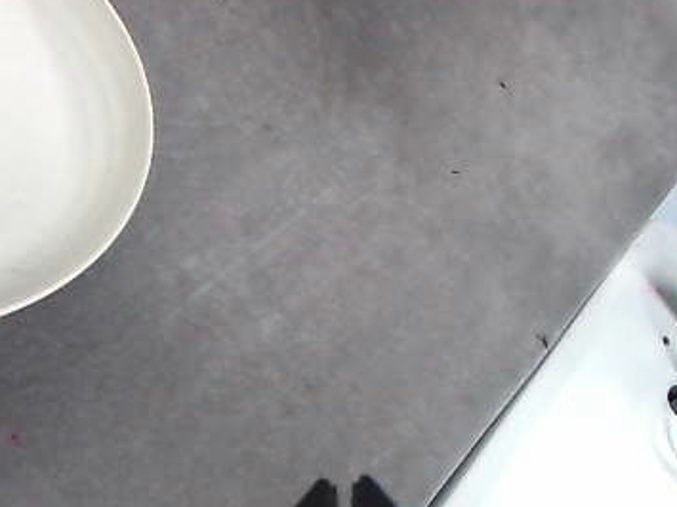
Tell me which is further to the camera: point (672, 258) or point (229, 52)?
point (672, 258)

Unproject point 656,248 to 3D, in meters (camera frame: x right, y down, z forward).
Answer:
(0.202, -0.003, 0.550)

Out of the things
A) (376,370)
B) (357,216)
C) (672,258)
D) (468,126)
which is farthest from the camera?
(672,258)

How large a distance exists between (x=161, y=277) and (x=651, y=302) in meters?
0.31

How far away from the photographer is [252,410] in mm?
373

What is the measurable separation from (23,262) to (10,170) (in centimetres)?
4.1

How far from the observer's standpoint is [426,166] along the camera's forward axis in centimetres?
47.6

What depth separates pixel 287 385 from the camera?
38.6cm

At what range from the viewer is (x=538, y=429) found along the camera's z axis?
0.45 metres

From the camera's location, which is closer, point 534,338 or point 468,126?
point 534,338

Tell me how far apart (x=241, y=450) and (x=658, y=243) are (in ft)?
1.06

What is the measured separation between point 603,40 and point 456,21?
130 mm

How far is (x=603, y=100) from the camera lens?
0.58 meters

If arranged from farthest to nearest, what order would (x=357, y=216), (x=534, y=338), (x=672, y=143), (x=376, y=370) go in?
(x=672, y=143) > (x=534, y=338) > (x=357, y=216) > (x=376, y=370)

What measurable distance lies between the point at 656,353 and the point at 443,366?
0.524 ft

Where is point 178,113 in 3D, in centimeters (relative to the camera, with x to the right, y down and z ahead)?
(-7.4, -6.5, 40.7)

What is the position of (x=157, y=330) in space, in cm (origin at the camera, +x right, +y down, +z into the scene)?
(-7.6, 3.3, 36.5)

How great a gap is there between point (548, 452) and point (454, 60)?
0.763 feet

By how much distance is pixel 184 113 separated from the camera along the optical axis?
40.9 cm

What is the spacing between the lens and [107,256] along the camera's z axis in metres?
0.37

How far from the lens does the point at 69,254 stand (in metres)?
0.32

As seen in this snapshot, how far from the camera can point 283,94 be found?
1.449ft

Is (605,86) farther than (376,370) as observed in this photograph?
Yes
